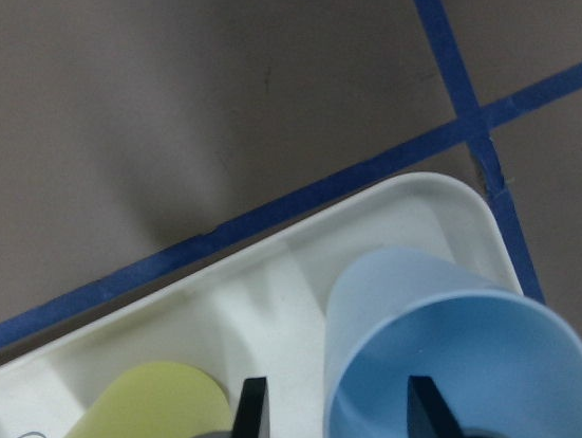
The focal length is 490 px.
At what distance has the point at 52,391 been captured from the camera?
21.4 centimetres

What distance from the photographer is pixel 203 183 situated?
0.663ft

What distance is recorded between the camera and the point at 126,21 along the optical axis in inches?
7.41

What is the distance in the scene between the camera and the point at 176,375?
202 mm

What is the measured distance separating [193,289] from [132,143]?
0.065 meters

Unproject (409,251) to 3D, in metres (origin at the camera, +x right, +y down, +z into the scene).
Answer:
(0.050, 0.014, 0.205)

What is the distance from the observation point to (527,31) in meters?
0.196

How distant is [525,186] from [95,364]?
201 millimetres

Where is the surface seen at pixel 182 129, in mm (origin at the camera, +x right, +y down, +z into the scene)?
(-43, -36, 197)

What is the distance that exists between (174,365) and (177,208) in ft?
0.222

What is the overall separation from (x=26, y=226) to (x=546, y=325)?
19.6cm

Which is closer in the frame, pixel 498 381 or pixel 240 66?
pixel 498 381

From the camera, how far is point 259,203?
0.205 m

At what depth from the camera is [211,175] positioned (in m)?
0.201

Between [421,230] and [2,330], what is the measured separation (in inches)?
7.25

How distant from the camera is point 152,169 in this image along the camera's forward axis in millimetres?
200

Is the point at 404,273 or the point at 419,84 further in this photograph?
the point at 419,84

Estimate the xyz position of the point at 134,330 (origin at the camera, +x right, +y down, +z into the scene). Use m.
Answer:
(-0.067, 0.048, 0.210)

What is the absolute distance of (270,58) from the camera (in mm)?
193

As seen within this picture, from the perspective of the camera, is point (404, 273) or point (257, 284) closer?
point (404, 273)

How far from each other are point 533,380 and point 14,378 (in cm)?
20.6
